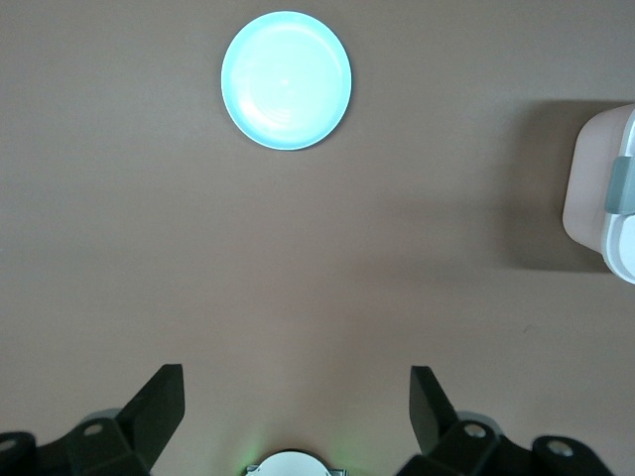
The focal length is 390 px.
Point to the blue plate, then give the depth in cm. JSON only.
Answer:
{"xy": [286, 80], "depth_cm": 55.2}

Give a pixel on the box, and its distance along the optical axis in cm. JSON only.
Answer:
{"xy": [605, 193], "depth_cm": 46.8}

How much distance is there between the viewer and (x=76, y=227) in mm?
617

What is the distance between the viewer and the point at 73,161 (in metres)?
0.593

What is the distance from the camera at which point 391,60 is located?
0.547 meters

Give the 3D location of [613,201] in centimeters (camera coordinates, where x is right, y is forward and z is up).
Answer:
(33.5, 43.5, 4.6)

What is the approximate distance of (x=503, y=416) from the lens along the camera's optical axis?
673mm

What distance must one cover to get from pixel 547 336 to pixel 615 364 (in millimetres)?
130

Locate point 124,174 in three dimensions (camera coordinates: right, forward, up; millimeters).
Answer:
(-305, 595, 106)

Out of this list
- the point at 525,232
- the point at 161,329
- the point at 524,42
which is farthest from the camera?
the point at 161,329

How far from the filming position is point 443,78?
0.550 m

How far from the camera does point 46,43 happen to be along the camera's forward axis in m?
0.555

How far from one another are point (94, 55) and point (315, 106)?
331 millimetres

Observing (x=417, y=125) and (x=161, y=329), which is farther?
(x=161, y=329)

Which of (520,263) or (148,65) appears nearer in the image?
(148,65)

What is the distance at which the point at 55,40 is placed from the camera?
554 millimetres

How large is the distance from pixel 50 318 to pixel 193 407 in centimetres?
29.1

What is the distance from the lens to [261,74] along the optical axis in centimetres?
55.0

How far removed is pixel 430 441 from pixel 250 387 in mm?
605
